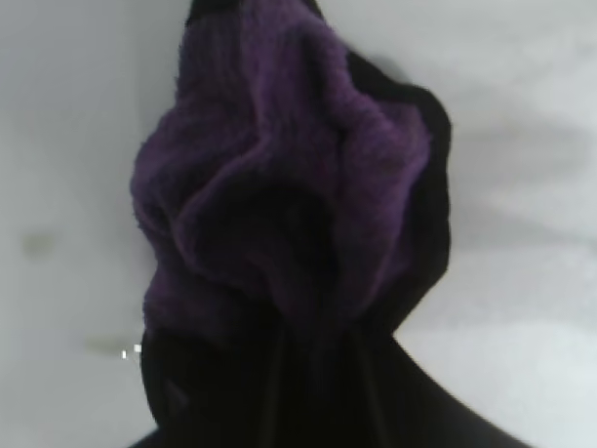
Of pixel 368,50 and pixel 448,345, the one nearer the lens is pixel 368,50.
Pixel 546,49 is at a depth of 0.101 meters.
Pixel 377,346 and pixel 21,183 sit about 0.113 meters from each other.
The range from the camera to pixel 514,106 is 0.106 meters.
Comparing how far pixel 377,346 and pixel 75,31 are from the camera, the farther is pixel 75,31.
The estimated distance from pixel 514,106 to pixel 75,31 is 0.106 meters.
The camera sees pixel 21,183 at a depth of 0.146 meters.
